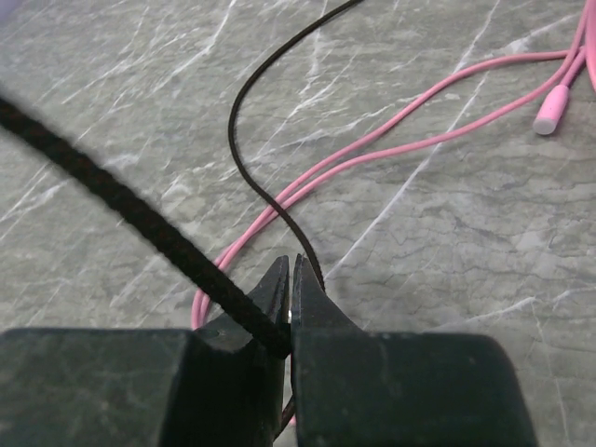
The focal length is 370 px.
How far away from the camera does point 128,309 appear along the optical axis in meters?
0.23

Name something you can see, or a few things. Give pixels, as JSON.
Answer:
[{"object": "black cable", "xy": [159, 228]}]

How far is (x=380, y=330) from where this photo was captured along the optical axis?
0.18 meters

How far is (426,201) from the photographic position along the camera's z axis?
0.20 meters

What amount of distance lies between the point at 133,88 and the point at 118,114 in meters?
0.03

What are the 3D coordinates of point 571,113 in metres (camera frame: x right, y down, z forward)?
(0.149, -0.061, 0.203)

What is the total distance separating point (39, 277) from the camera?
0.897 feet

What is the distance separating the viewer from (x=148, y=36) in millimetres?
405

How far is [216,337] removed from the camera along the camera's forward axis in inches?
2.77

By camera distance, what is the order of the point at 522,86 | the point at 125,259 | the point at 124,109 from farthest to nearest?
the point at 124,109 > the point at 125,259 > the point at 522,86

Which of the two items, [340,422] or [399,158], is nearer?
[340,422]

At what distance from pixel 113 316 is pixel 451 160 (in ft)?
0.76

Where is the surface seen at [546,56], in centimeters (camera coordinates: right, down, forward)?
(14.9, -10.2, 22.3)

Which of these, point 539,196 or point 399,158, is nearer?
point 539,196

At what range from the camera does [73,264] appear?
0.27m

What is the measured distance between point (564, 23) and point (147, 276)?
0.32 meters

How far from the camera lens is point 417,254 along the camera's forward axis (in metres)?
0.19

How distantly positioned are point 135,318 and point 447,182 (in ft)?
0.67
